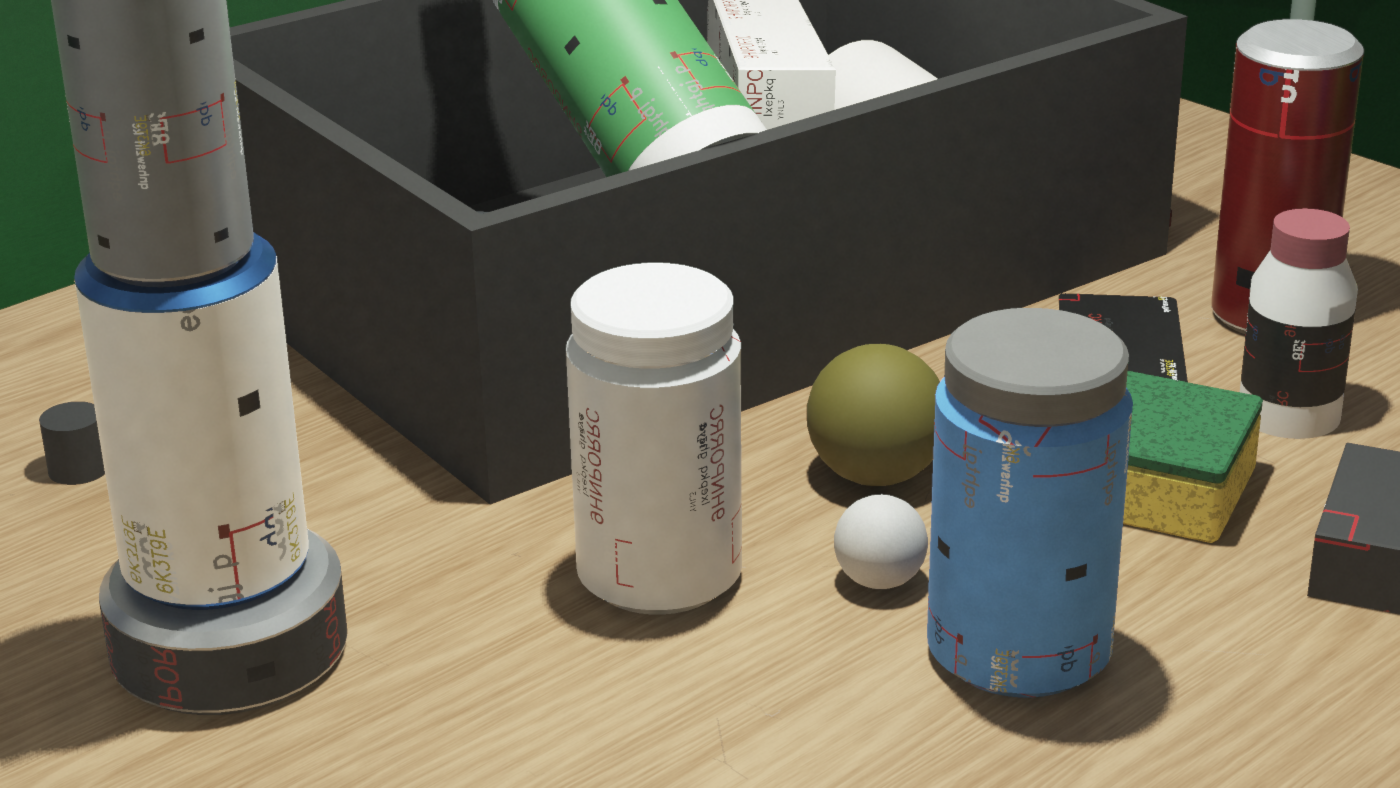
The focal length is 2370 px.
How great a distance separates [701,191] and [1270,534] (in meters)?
0.260

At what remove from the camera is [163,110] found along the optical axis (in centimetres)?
73.2

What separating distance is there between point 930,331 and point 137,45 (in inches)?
17.43

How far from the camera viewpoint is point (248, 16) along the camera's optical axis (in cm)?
372.4

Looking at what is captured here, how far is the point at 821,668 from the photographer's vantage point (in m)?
0.842

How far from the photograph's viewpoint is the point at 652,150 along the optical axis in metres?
0.958

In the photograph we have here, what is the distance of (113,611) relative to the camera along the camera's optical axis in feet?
2.695

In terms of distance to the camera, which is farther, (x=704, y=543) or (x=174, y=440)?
(x=704, y=543)

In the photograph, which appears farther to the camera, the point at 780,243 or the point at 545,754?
the point at 780,243

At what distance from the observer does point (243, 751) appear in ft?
2.642

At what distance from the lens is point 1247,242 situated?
103.9 cm

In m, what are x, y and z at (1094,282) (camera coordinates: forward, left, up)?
(1.112, -0.185, 0.052)

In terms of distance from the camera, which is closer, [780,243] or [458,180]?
[780,243]

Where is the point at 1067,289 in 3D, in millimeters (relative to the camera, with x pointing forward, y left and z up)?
(1104, -171, 49)

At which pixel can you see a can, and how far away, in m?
(1282,144), 1.010 m

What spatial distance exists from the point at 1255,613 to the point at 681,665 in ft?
0.697

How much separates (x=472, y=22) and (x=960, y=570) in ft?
1.526

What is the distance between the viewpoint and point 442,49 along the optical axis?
1.147m
